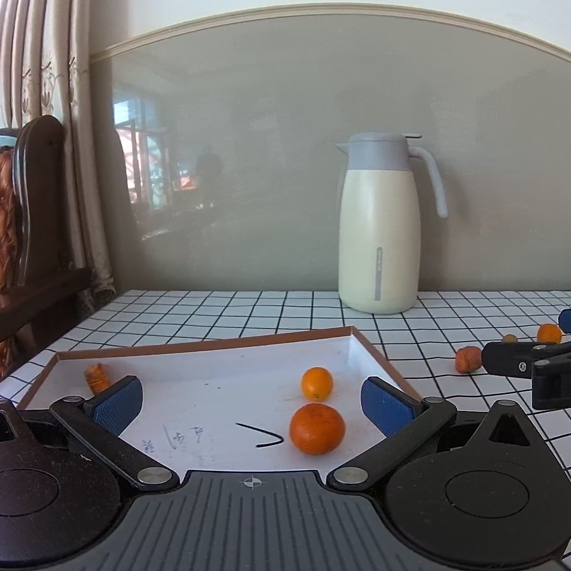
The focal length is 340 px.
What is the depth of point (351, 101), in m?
0.51
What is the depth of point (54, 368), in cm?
30.6
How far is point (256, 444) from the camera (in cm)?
25.6
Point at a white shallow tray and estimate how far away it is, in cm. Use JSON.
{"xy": [376, 354], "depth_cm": 30.2}
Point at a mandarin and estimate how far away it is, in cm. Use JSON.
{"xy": [316, 428], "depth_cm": 22.8}
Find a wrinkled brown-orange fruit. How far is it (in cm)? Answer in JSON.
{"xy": [96, 377], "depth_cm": 30.5}
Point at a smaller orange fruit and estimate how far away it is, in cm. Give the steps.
Location: (316, 383)
Opposite edges: (300, 384), (333, 384)
Size in pixels = 333 - 300 = 33 px
Real size ≈ 3.1 cm
Depth = focal length * real size / size in pixels = 340 * 3.1 / 33 = 31.9 cm
